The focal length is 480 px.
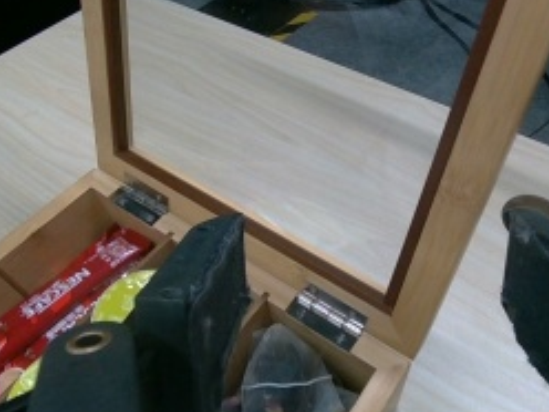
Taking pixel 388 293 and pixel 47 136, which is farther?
pixel 47 136

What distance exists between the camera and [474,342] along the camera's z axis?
29.4 centimetres

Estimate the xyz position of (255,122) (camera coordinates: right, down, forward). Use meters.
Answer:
(-0.008, -0.041, 0.243)

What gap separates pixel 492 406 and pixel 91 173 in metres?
0.28

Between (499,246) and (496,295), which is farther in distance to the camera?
(499,246)

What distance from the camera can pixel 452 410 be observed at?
27.1 centimetres

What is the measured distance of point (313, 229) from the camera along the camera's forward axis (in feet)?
0.79

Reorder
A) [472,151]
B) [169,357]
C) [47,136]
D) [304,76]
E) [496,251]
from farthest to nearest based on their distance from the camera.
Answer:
[47,136], [496,251], [304,76], [472,151], [169,357]

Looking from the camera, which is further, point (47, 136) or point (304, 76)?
point (47, 136)

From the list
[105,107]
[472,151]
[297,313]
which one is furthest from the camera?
[105,107]

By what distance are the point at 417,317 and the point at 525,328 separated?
0.436ft

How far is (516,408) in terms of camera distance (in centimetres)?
26.6

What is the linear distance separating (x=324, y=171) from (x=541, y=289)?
156 millimetres

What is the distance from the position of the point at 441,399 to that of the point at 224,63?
22.6 centimetres

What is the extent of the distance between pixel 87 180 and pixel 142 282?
0.298ft

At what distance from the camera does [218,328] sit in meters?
0.08

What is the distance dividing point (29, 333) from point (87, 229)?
74mm

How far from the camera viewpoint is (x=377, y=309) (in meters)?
0.22

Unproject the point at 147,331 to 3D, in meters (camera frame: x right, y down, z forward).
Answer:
(-0.018, 0.018, 0.072)

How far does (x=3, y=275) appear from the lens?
11.46 inches

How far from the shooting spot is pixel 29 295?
1.019 ft

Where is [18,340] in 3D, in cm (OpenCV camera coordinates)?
(-13.4, 7.1, 27.0)

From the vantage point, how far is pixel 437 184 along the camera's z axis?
179 mm
